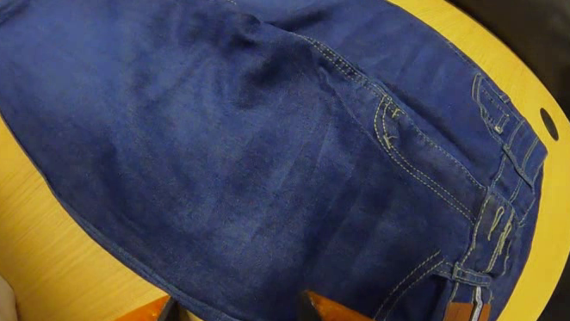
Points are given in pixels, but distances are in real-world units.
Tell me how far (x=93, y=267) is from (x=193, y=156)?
10.2cm

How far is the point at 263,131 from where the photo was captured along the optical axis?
0.539ft

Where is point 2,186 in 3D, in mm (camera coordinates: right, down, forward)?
(-219, 16, 131)

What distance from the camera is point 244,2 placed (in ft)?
0.702

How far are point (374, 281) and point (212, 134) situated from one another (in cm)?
13.6

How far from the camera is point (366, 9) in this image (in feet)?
0.811

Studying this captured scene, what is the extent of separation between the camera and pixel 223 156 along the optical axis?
0.156m

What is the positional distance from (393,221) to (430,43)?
22.1 centimetres

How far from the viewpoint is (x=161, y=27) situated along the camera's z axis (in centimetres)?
18.3

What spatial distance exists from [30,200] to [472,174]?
32.4cm

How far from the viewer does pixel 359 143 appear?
172 millimetres

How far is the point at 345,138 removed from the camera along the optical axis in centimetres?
17.2

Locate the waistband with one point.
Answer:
[502, 213]

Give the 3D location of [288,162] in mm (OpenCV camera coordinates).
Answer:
(2, 1, 161)

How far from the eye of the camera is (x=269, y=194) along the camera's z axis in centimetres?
15.3
